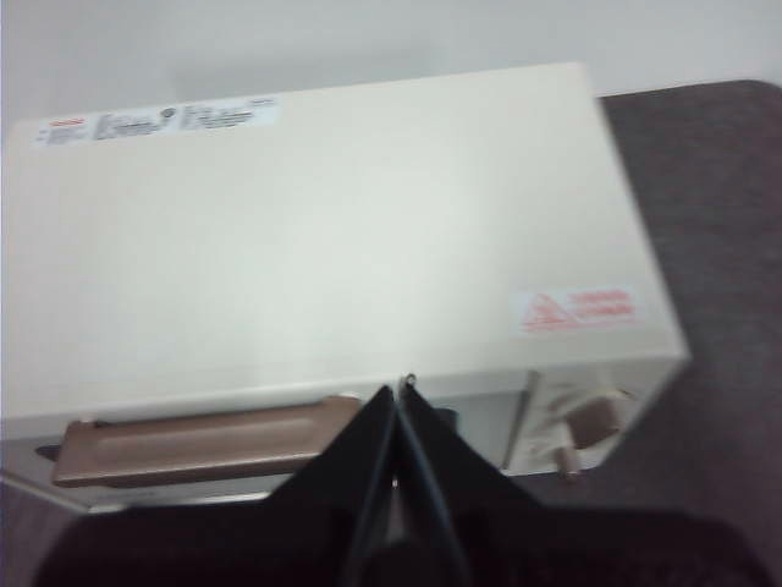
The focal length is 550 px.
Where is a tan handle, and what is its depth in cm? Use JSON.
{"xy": [262, 440], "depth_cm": 24.5}
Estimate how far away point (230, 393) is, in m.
0.244
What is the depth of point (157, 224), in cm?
29.9
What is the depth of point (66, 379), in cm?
25.3
